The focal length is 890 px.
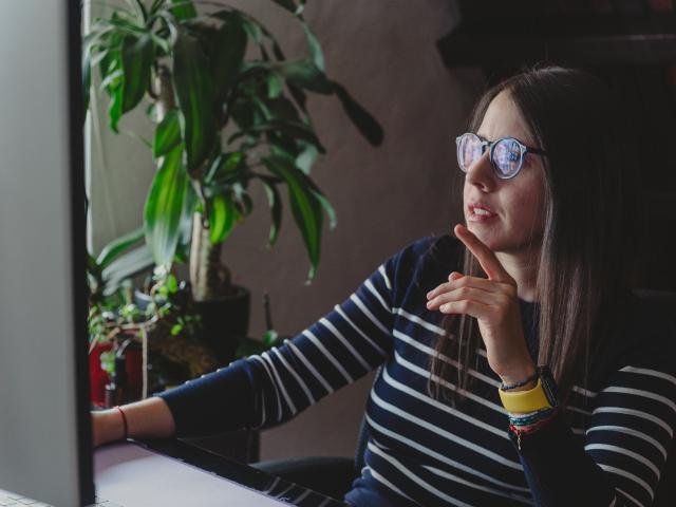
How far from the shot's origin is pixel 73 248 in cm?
60

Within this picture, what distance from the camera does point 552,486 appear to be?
1017 mm

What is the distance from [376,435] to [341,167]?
1.39 meters

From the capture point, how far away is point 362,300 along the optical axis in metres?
1.45

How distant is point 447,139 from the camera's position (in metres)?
2.62

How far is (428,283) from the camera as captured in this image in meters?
1.41

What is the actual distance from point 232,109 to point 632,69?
3.05ft

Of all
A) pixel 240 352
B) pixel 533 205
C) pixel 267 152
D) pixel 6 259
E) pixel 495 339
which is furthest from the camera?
pixel 267 152

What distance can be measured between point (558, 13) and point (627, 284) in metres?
1.07

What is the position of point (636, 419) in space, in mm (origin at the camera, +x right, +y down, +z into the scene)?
(370, 206, 1106)

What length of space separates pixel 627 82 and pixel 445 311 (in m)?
1.27

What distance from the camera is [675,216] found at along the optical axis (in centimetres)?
201

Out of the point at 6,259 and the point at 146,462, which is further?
the point at 146,462

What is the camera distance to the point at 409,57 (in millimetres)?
2588

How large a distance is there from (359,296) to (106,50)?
88cm

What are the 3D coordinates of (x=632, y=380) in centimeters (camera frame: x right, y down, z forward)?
(38, 16, 115)

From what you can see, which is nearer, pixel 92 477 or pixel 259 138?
pixel 92 477

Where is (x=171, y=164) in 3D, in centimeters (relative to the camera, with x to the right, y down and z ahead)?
(-37, -20, 196)

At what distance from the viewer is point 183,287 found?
6.75 feet

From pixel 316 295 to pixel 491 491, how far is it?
5.00ft

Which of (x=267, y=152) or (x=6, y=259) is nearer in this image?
(x=6, y=259)

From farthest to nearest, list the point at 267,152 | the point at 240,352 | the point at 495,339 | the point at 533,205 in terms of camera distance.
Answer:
the point at 267,152 > the point at 240,352 > the point at 533,205 > the point at 495,339

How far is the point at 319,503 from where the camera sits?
97cm
